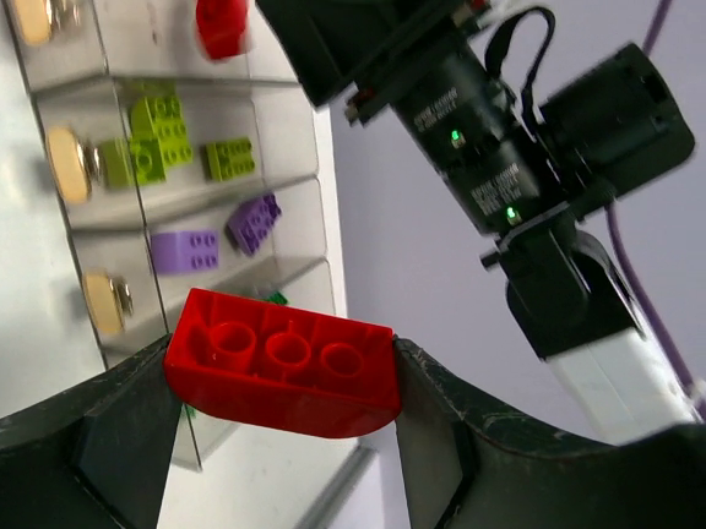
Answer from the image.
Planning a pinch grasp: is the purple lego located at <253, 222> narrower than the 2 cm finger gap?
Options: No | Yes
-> No
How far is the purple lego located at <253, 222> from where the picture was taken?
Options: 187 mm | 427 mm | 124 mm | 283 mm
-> 427 mm
